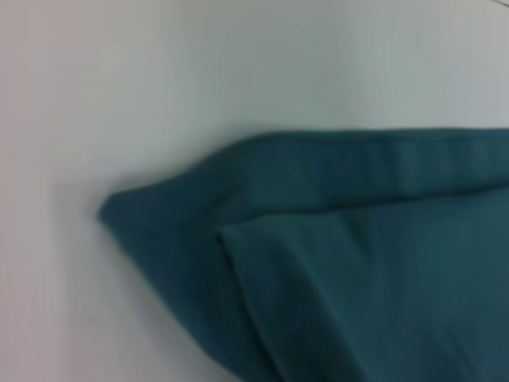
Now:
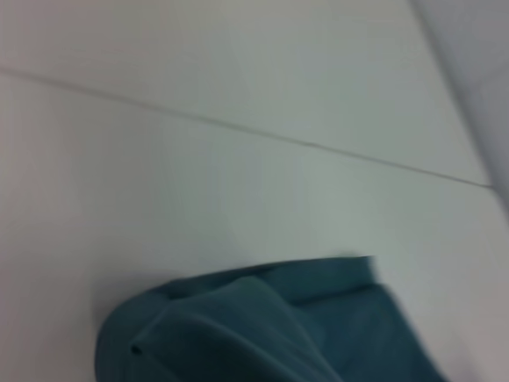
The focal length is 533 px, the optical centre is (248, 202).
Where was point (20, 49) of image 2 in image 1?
out of view
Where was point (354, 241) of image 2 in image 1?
out of view
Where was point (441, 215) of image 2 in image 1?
out of view
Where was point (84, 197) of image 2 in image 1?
[226, 46]
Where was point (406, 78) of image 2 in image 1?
out of view
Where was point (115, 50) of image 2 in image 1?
out of view
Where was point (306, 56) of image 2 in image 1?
out of view
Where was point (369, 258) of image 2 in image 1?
out of view
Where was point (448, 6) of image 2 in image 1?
out of view
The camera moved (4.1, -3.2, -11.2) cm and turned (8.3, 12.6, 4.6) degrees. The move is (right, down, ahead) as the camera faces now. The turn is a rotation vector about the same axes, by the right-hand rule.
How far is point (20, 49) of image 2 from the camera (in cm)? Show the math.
Match in image 1: out of view, so can't triangulate
Depth by eye ≈ 40.0 cm
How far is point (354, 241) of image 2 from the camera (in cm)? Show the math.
Match in image 1: out of view, so can't triangulate
Depth by eye ≈ 57.6 cm
